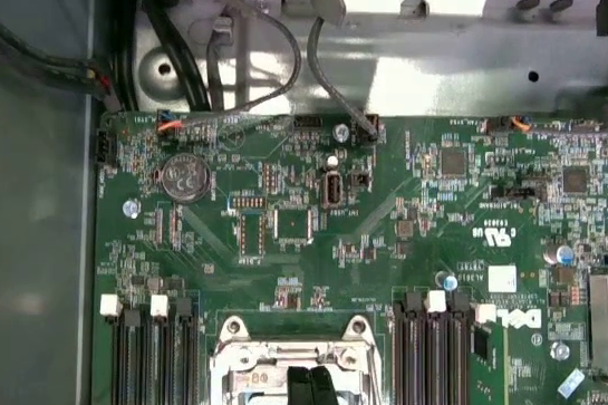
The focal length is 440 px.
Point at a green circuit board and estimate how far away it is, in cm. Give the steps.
Location: (287, 224)
Edge pixels: (94, 285), (587, 285)
Apparent size = 587 - 94 = 493 px
Physical size ≈ 22.5 cm
Depth = focal length × physical size / apparent size = 440 × 22.5 / 493 = 20.1 cm
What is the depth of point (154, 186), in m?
0.199
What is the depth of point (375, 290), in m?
0.200
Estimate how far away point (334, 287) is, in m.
0.199
